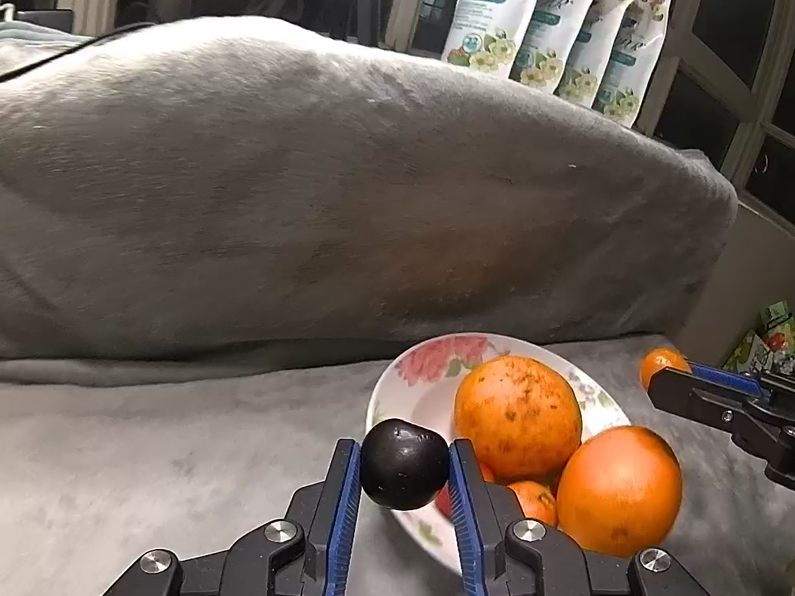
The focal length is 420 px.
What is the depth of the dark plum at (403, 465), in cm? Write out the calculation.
Physical size ≈ 2.5 cm
Edges: (389, 508), (417, 425)
Size in the image = √((417 − 389)² + (508 − 425)²) = 88 px
Distance from the camera = focal length × physical size / size in the image = 420 × 2.5 / 88 = 11.9 cm
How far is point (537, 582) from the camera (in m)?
0.07
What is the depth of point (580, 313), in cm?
33.9
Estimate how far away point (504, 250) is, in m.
0.26
